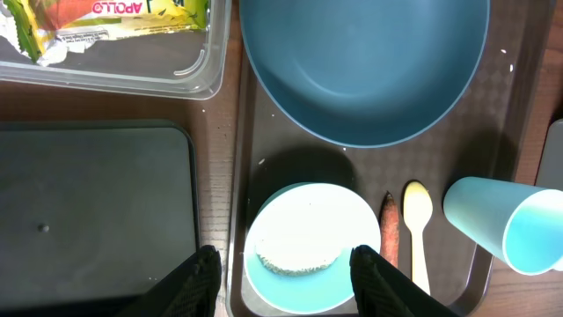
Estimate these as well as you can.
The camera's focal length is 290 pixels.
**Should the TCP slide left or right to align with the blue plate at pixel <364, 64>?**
right

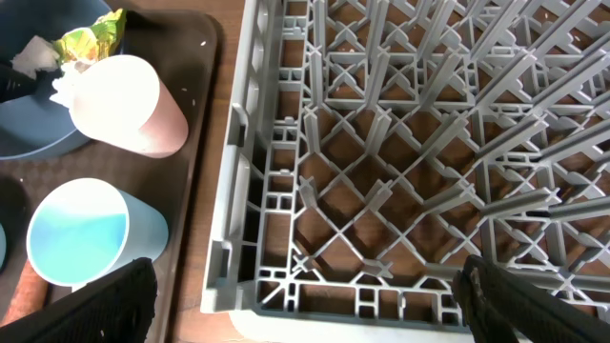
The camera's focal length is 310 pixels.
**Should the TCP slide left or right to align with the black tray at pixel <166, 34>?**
left

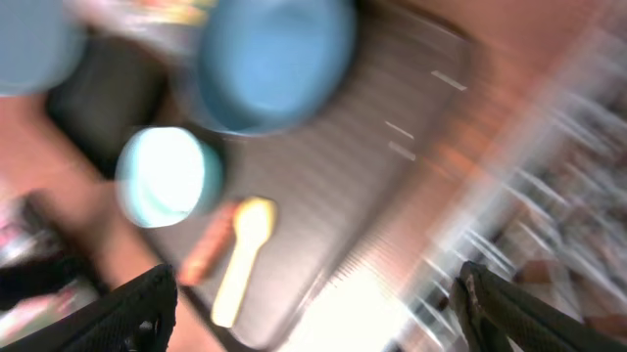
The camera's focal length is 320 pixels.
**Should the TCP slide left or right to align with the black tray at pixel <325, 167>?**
right

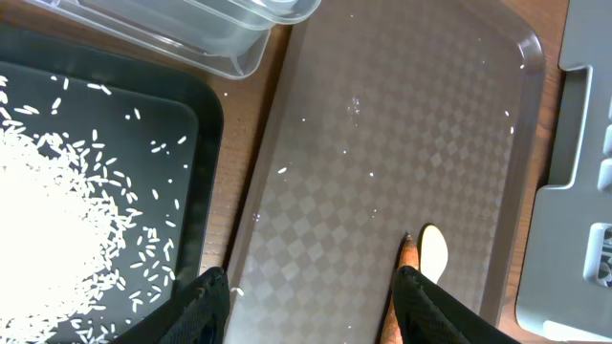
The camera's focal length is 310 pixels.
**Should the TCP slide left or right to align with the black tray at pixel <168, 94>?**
left

